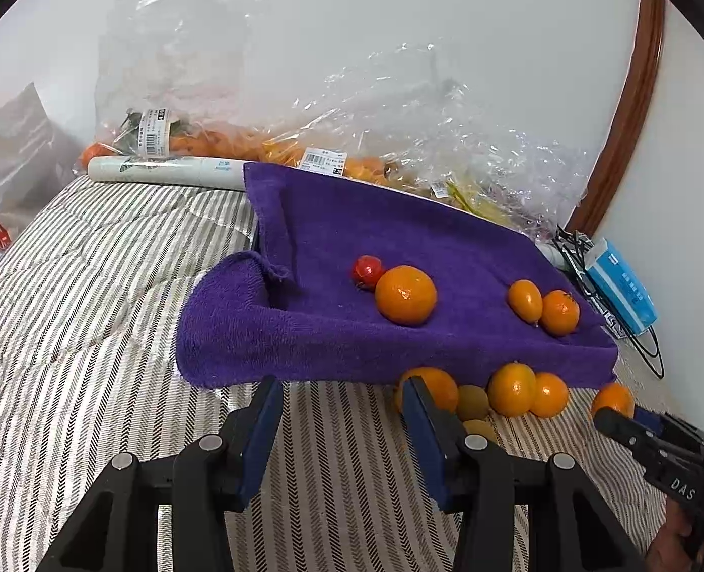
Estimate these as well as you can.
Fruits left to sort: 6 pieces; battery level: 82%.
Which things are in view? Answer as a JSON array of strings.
["purple towel", "orange citrus fruits", "small red fruit", "brown round fruits", "clear plastic bags", "striped bedding", "blue and white packet", "black cables", "black gripper"]
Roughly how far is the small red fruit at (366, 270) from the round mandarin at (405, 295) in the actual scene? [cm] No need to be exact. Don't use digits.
Four centimetres
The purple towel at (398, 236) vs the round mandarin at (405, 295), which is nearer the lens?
The round mandarin
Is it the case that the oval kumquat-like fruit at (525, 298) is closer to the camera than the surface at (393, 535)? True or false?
False
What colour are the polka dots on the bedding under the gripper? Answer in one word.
Stripes
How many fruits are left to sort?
6 pieces
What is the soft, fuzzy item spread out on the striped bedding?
It is a towel.
